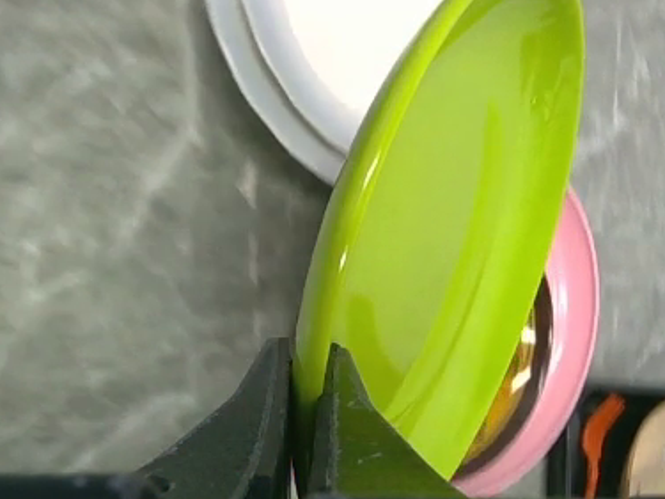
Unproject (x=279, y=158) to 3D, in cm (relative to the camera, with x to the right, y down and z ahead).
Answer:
(-2.9, -4.8, 37.8)

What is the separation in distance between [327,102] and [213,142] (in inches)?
2.41

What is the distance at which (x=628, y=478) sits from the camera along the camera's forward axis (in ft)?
1.639

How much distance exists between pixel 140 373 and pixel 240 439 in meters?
0.245

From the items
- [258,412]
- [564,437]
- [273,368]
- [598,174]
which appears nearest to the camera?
[258,412]

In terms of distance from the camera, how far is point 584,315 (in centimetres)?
42.7

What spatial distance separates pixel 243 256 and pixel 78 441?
11.9 cm

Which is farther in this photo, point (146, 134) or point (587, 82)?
point (587, 82)

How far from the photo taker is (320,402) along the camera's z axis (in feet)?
0.351

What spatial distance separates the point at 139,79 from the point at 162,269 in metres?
0.092

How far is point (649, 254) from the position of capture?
0.587 metres

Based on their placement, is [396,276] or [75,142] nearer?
[396,276]

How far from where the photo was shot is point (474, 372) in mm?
225

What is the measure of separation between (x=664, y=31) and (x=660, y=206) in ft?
0.557

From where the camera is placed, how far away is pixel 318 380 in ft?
0.383

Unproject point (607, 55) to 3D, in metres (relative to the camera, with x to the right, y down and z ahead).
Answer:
(0.230, -0.161, 0.581)

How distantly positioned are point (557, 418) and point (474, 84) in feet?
0.949

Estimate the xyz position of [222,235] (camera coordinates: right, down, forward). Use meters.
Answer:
(-0.056, -0.007, 0.354)

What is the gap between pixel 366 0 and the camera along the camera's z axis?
40.1cm

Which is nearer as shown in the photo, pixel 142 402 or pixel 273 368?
pixel 273 368

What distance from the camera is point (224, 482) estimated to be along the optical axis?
7.5 cm

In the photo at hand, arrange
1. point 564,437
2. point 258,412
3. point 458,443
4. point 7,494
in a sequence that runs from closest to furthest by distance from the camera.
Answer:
point 7,494 → point 258,412 → point 458,443 → point 564,437

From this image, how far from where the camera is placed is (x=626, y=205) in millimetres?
574
